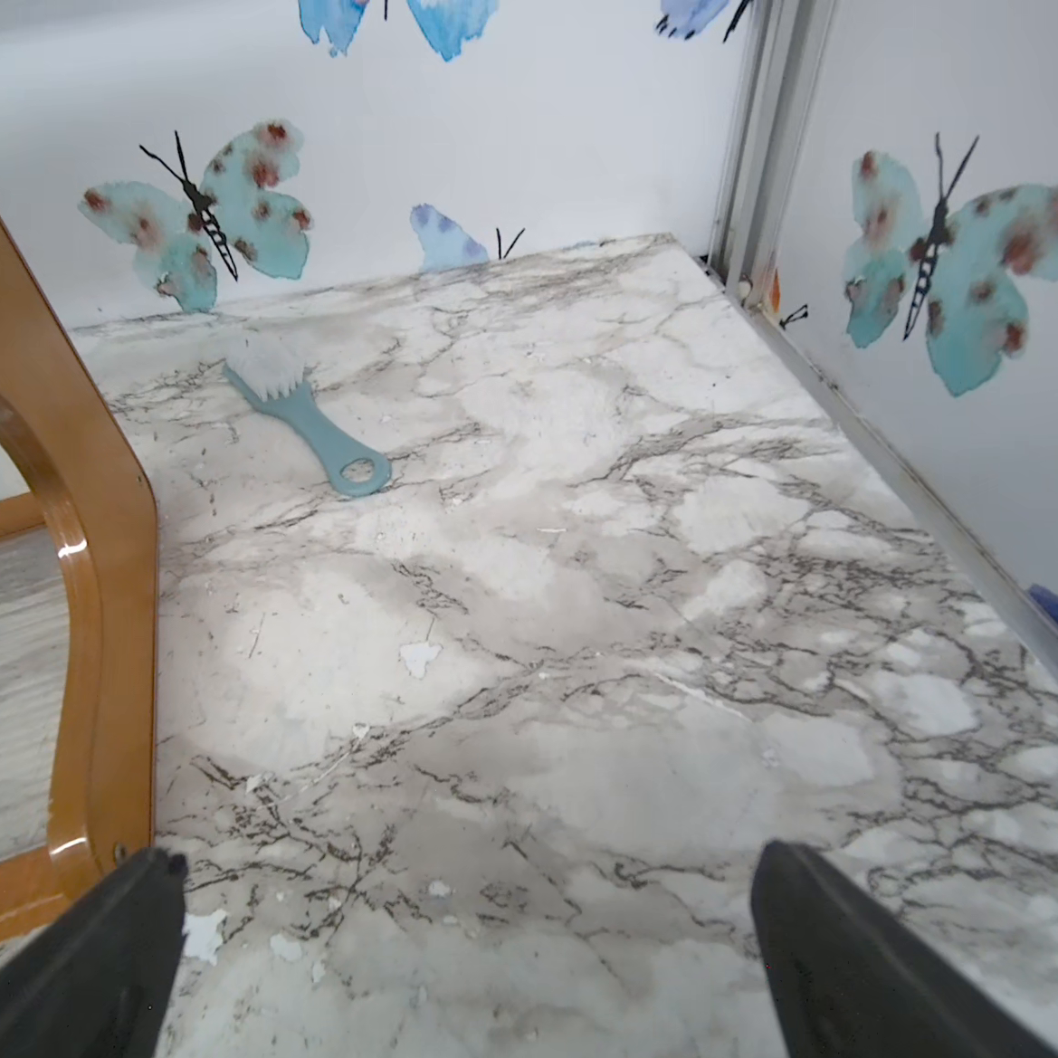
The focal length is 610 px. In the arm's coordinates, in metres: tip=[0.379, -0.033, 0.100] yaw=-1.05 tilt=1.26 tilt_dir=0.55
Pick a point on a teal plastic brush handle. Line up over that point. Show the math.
Teal plastic brush handle: at (338, 450)
Spot straight below the gripper: (486, 1016)
Gap right in the image ≈ -0.071 m
Gap up in the image ≈ 0.223 m
Image right, in the arm's axes = (cos(yaw), sin(yaw)) = (cos(-1.05), sin(-1.05)) = (0.498, -0.867)
Image up, in the arm's axes = (-sin(yaw), cos(yaw)) = (0.867, 0.498)
Move = gap right * image right + gap up * image up = -0.071 * (0.498, -0.867) + 0.223 * (0.867, 0.498) = (0.158, 0.173) m
New position = tip + move = (0.379, -0.033) + (0.158, 0.173) = (0.537, 0.140) m
Length of the move = sqrt(0.158^2 + 0.173^2) = 0.234 m
Lined up already (within 0.02 m)? 0.234 >= 0.02, so no
